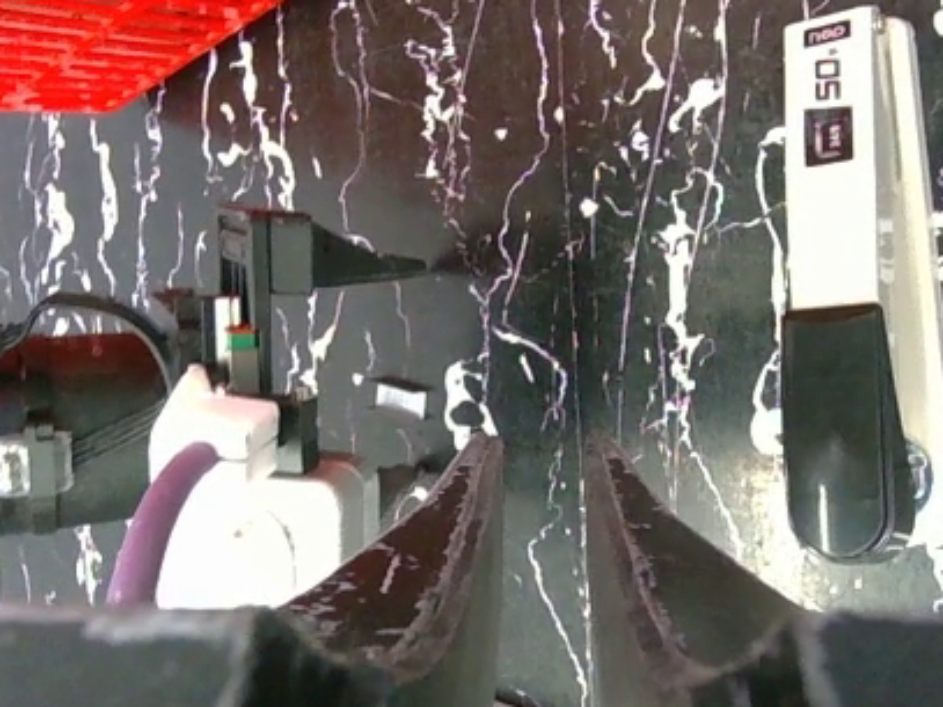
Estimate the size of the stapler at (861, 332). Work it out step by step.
Physical span ~ 14.2 cm
Edge pixels: (834, 14), (880, 557)
Apparent span = sqrt((880 - 834)**2 + (557 - 14)**2) = 545 px
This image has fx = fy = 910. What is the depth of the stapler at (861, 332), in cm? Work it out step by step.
Distance from the camera = focal length * physical span / apparent span = 910 * 14.2 / 545 = 23.7 cm
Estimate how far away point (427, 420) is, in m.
0.375
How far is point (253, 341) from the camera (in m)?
0.240
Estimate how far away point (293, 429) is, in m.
0.214
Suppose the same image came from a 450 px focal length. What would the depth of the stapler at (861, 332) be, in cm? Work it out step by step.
Distance from the camera = focal length * physical span / apparent span = 450 * 14.2 / 545 = 11.7 cm
